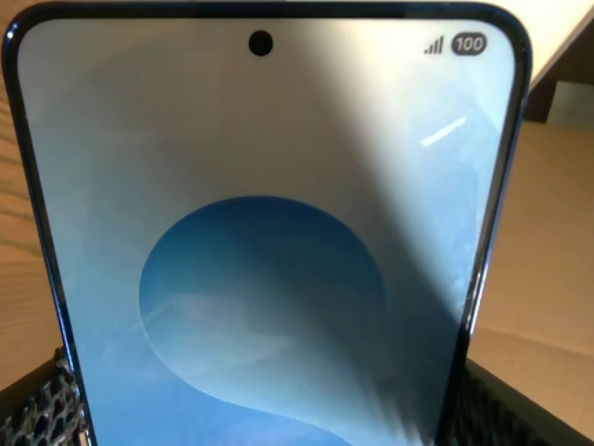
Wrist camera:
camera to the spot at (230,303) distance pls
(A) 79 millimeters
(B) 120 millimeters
A
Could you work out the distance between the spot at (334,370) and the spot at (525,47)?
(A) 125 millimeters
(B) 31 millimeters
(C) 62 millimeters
C
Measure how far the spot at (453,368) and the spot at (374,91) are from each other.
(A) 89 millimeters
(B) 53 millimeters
B
